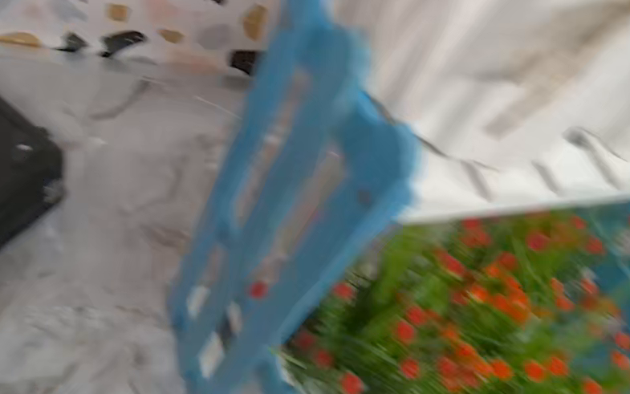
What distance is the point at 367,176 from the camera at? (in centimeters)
The camera is separated from the point at 367,176 by 18 centimeters.

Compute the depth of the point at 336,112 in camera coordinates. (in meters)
The camera is separated from the point at 336,112 by 0.19 meters.

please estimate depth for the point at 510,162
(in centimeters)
From where the picture was taken, the point at 510,162 is about 20 centimeters away.

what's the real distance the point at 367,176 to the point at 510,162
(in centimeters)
The 3D distance between the point at 367,176 and the point at 510,162 comes to 5 centimeters.

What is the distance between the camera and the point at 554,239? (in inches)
The point at 554,239 lies at roughly 14 inches from the camera.

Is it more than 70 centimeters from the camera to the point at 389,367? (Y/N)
N.

